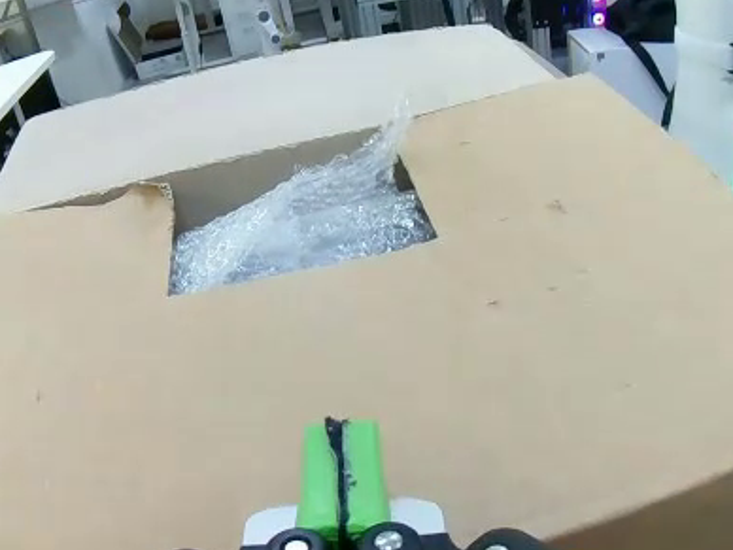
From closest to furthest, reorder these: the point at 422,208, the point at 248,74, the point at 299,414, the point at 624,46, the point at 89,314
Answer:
the point at 299,414
the point at 89,314
the point at 422,208
the point at 248,74
the point at 624,46

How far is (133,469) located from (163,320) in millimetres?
64

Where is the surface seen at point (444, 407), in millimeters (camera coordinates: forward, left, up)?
(176, -21, -35)

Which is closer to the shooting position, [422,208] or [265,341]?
[265,341]

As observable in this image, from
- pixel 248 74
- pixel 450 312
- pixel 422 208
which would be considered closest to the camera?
pixel 450 312

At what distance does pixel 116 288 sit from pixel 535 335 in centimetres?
15.5

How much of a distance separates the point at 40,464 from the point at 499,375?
0.429 ft

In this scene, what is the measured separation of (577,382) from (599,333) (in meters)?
0.021

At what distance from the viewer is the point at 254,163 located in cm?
34.2

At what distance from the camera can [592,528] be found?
144 mm

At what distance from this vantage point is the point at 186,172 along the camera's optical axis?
33.7 cm

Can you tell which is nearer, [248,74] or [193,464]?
[193,464]

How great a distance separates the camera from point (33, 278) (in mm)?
263

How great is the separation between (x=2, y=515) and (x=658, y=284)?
0.670 feet

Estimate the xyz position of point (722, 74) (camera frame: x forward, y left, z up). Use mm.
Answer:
(608, -364, 198)

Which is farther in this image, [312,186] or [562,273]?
[312,186]

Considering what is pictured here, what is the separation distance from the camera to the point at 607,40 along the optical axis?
1.965m

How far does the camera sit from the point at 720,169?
2.165ft

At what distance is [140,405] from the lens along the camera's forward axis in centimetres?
18.8

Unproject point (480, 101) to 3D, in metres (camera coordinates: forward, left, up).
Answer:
(0.346, -0.061, 0.090)

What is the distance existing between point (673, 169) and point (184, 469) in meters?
0.217

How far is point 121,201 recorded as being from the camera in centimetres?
32.0

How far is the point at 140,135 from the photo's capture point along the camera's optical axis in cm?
37.6
